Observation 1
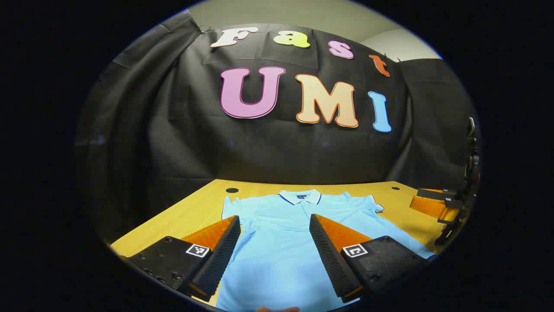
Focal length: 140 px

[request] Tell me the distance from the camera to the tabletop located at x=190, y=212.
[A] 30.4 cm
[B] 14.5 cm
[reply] [A] 30.4 cm
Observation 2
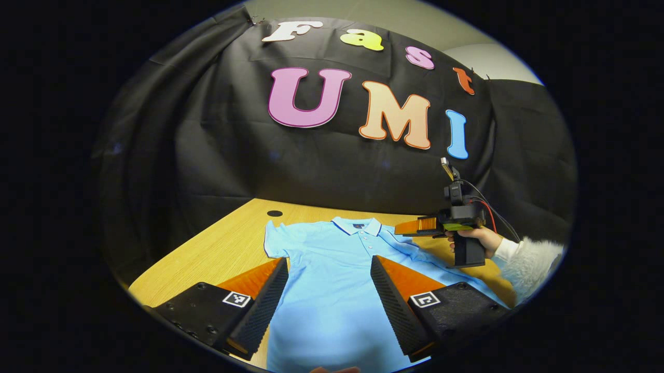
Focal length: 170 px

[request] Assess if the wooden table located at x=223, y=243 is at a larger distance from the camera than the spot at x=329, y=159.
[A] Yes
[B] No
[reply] [B] No
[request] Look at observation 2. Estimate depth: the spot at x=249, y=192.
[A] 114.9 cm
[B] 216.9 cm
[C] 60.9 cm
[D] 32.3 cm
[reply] [C] 60.9 cm
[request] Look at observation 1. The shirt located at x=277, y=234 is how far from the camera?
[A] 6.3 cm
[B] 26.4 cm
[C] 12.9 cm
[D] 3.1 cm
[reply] [B] 26.4 cm
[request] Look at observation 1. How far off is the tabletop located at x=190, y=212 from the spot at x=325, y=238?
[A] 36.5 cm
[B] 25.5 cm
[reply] [A] 36.5 cm
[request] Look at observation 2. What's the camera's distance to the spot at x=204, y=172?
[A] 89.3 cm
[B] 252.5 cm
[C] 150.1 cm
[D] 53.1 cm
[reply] [D] 53.1 cm
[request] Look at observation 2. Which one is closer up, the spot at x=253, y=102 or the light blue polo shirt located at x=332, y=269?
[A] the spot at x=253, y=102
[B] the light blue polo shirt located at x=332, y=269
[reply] [B] the light blue polo shirt located at x=332, y=269
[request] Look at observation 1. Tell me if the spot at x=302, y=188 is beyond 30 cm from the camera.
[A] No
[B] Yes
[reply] [B] Yes
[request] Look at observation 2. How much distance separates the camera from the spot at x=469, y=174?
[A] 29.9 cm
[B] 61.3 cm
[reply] [B] 61.3 cm
